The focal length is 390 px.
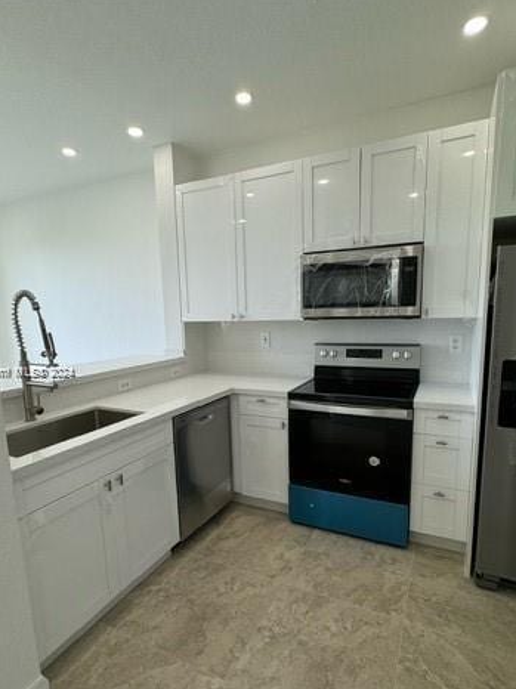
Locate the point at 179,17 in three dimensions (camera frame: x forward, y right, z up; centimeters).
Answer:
(184, -35, 145)

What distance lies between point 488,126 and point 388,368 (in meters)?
1.50

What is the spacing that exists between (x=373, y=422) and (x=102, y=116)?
2.68 meters

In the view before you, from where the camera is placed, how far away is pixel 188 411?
2.33m

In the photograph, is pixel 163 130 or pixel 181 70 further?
pixel 163 130

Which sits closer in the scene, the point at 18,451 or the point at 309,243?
the point at 18,451

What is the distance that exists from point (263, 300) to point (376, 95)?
1.46 m

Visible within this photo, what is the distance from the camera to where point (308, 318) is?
2.68 meters

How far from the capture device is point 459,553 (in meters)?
2.23

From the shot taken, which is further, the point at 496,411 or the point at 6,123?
the point at 6,123

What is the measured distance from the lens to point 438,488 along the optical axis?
2198mm

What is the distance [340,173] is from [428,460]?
73.1 inches

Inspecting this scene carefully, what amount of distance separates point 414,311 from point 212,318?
151 centimetres

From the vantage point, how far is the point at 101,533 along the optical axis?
5.74 ft

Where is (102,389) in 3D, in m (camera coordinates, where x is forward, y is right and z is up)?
(2.51, -1.01, -0.31)

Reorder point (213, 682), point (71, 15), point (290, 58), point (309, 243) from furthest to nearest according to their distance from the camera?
point (309, 243) > point (290, 58) > point (71, 15) > point (213, 682)

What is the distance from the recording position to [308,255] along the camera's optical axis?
8.64 feet

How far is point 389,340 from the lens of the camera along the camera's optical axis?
9.20 feet

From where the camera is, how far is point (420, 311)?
2.37 metres

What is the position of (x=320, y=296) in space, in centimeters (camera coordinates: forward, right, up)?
(260, 42, 31)

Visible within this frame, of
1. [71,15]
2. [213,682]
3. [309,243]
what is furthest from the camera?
[309,243]

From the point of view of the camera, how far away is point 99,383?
249 centimetres

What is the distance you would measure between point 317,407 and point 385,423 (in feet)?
1.37
